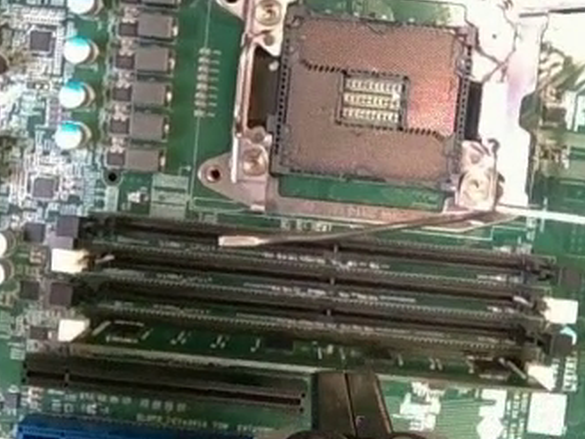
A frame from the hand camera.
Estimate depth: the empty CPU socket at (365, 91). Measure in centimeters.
about 22.0 centimeters
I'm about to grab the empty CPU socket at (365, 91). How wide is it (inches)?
about 2.2 inches
